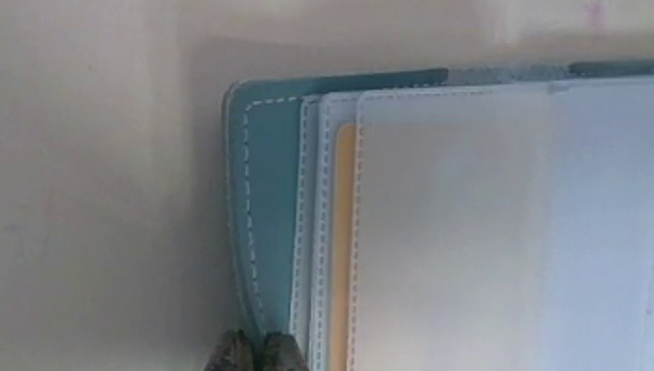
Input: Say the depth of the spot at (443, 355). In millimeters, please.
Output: 185 millimeters
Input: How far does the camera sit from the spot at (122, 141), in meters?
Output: 0.133 meters
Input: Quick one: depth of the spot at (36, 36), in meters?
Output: 0.122 meters
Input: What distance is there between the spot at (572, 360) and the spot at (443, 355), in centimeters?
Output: 5.0 centimeters
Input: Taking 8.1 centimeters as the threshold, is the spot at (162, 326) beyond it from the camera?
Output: yes
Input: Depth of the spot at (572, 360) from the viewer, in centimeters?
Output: 21.6 centimeters
